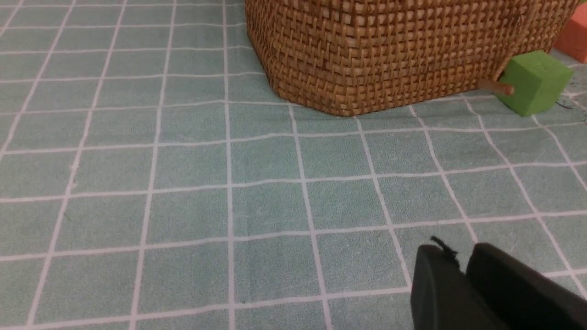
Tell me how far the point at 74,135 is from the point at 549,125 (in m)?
0.346

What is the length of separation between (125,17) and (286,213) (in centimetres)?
26.7

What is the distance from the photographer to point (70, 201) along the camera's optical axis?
247 mm

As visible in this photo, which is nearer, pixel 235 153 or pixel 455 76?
pixel 235 153

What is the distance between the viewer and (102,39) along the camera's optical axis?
36.2 centimetres

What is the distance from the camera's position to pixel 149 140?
0.284 m

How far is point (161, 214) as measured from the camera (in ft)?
0.801

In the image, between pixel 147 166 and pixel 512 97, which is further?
pixel 512 97

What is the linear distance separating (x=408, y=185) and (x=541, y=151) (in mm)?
109

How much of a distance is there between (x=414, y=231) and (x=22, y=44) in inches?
13.77

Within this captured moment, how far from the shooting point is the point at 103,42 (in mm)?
358

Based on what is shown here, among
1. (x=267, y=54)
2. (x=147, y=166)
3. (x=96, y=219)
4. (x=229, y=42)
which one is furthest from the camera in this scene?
(x=229, y=42)

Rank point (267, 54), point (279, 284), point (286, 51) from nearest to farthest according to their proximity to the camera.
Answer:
point (279, 284)
point (286, 51)
point (267, 54)

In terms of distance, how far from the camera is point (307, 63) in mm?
289

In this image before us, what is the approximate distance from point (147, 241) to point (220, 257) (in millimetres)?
42

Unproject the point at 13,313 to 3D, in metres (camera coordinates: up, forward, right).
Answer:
(-0.070, 0.201, -0.138)

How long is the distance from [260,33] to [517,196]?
0.218 meters

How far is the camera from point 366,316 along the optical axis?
0.210 metres

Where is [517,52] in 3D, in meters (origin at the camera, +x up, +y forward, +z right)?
(0.092, 0.324, 0.173)

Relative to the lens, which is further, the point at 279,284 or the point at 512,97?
the point at 512,97

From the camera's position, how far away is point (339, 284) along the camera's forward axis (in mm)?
220

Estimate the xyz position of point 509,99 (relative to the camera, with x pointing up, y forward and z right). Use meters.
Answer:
(0.056, 0.327, 0.168)

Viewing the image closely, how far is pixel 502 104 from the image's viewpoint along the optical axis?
1.090 ft
